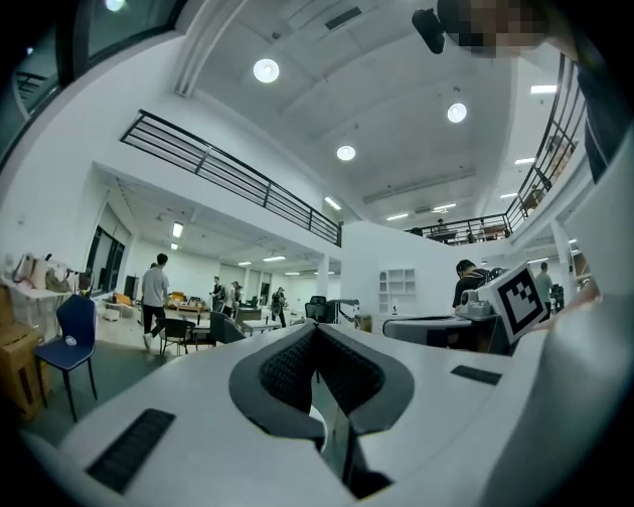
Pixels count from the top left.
**Question:** How far away from the viewer does pixel [420, 315] sit in meters?
**Answer:** It's roughly 3.26 m from the lens.

**Question:** How far away from the viewer does pixel [266, 121] sit in meters?
**Answer:** It's roughly 3.14 m from the lens.

**Question:** How far away from the viewer does pixel [201, 344] sit in meters?
**Answer:** It's roughly 1.99 m from the lens.

**Question:** How far away from the viewer does pixel [308, 130] sit in meters?
**Answer:** It's roughly 3.99 m from the lens.

